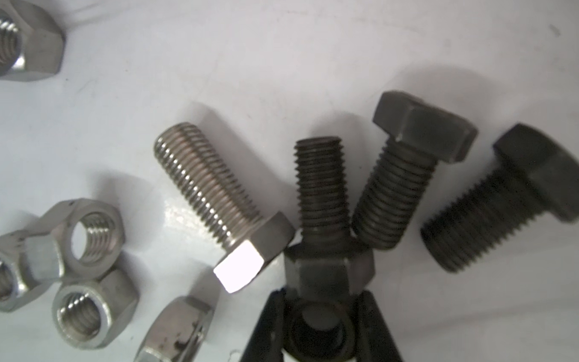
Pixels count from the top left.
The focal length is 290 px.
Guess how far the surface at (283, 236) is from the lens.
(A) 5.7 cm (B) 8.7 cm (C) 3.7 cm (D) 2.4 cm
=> (B) 8.7 cm
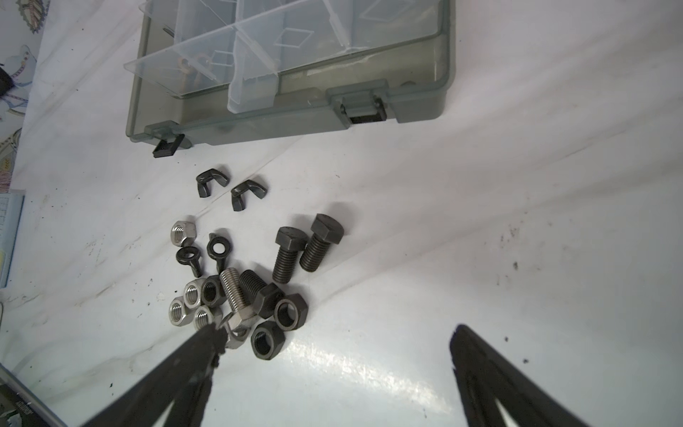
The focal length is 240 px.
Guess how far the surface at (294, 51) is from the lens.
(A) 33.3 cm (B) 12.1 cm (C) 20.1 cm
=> (C) 20.1 cm
